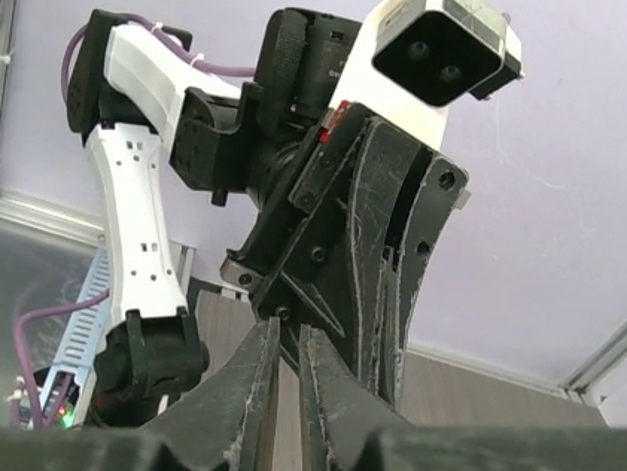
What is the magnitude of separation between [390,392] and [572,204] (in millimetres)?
715

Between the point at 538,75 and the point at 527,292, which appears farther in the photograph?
the point at 527,292

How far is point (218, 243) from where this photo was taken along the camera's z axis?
0.848 metres

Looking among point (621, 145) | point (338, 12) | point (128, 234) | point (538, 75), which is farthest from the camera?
point (621, 145)

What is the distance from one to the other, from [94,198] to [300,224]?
0.608 meters

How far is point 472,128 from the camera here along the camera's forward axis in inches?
29.72

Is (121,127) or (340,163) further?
(121,127)

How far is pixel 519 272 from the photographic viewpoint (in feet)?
2.929

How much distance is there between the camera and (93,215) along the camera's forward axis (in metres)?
0.792

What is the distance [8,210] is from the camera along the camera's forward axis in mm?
746

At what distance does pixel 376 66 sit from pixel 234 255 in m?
0.102

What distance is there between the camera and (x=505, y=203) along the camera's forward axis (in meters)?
0.821

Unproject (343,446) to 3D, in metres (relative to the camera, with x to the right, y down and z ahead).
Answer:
(0.004, 0.026, 0.072)

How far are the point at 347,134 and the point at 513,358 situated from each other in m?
0.868

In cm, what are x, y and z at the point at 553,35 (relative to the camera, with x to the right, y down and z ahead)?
(27.7, -23.1, 69.2)

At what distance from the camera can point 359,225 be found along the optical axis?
0.738 ft

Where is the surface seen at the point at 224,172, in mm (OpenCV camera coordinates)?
(-54, -38, 352)

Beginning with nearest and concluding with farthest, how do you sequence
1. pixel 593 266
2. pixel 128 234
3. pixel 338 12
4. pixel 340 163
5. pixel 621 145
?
pixel 340 163 < pixel 128 234 < pixel 338 12 < pixel 621 145 < pixel 593 266

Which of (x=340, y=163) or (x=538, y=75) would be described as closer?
(x=340, y=163)

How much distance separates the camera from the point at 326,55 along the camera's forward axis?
299mm

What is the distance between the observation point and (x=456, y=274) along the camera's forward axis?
0.891 meters

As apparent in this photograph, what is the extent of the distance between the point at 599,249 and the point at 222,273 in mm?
774

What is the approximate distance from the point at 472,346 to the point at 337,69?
0.776 m
